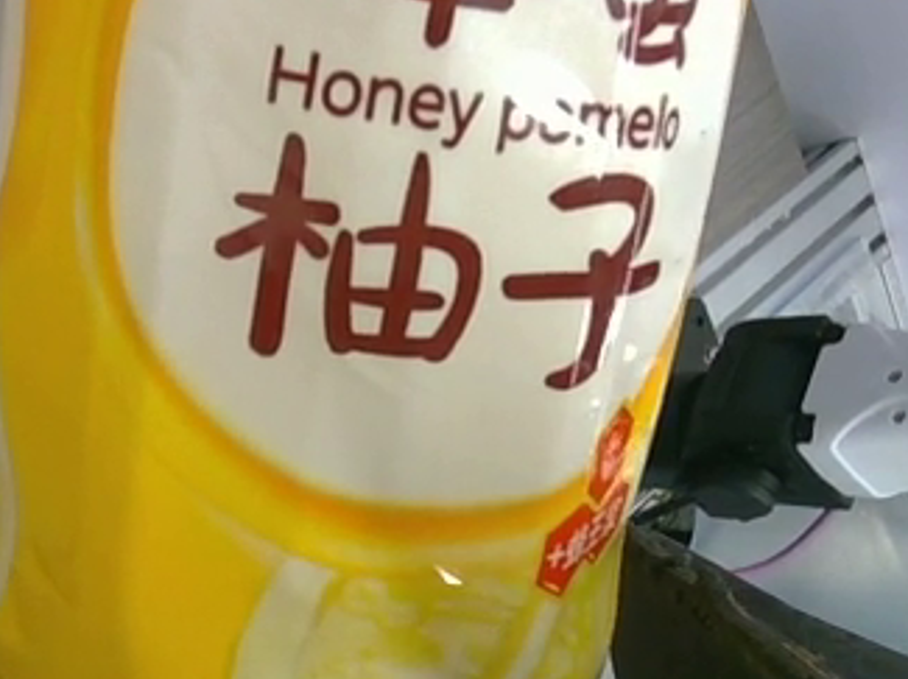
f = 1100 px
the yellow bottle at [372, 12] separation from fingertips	3 inches
